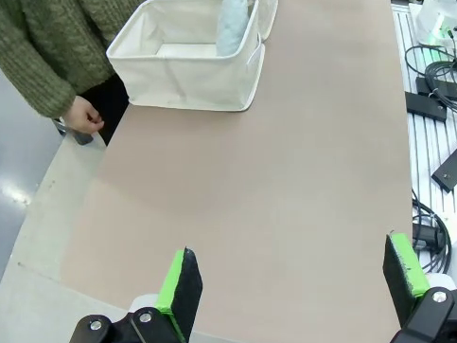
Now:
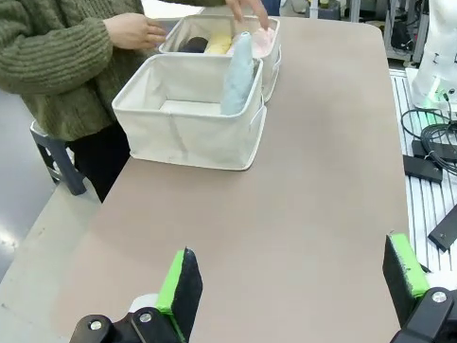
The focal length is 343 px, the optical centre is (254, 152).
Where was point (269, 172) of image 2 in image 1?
[268, 112]
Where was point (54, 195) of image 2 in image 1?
[61, 147]
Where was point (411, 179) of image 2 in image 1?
[414, 116]
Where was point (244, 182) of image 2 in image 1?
[244, 123]
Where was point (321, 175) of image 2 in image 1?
[321, 114]
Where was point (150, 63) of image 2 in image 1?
[144, 8]
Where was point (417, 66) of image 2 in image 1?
[422, 2]
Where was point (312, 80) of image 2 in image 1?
[312, 16]
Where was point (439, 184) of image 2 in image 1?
[443, 122]
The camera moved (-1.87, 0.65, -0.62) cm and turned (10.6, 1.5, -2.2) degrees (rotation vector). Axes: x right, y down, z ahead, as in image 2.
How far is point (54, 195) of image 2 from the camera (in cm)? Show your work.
In image 1: (61, 147)
Lens distortion: too large to triangulate
Depth ~ 180.4 cm
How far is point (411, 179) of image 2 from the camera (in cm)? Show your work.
In image 1: (414, 116)
Lens distortion: too large to triangulate
Depth ~ 84.0 cm
